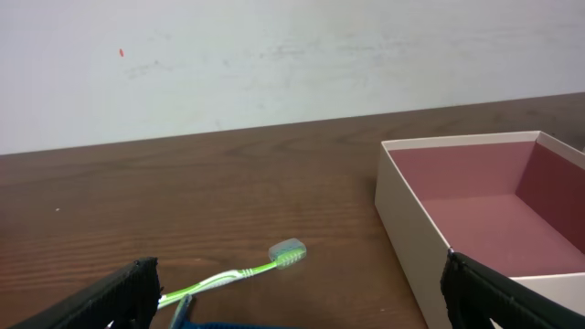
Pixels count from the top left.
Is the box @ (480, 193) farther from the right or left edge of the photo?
left
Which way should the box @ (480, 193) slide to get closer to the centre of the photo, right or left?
left
